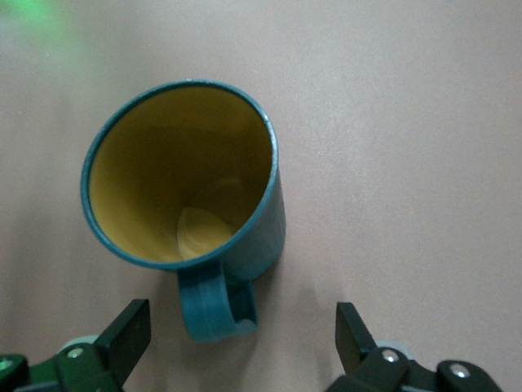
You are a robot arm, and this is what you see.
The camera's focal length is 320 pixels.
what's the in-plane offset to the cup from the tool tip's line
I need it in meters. left: 0.044 and up: 0.060
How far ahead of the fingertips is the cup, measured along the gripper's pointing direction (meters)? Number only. 0.053
